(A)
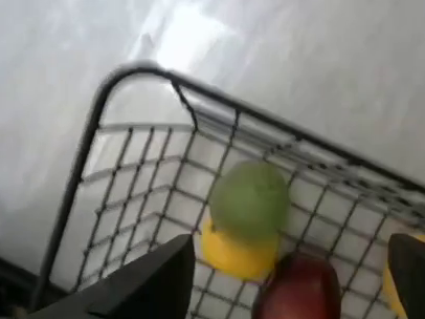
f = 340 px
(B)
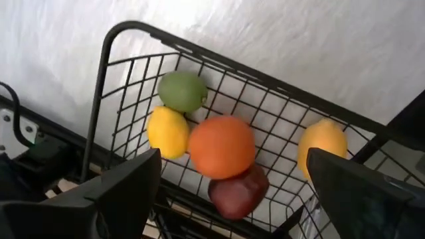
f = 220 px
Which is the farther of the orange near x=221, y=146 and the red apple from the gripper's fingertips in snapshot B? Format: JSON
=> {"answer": "red apple"}
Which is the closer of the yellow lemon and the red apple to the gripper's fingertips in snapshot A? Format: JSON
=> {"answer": "yellow lemon"}
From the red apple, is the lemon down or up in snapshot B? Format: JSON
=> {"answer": "up"}
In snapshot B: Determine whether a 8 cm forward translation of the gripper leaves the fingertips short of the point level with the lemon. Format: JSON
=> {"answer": true}
